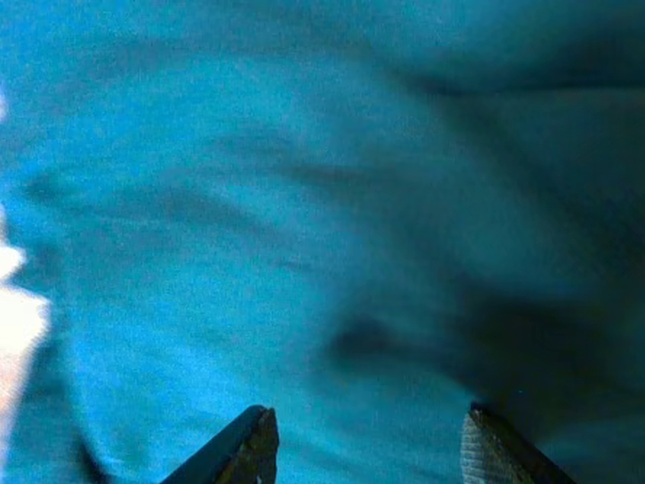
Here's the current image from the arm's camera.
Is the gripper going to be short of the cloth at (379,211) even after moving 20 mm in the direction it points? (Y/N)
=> Y
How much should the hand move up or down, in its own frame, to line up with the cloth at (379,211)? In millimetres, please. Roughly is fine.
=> 34 mm up
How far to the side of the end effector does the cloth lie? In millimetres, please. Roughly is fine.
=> 3 mm to the right
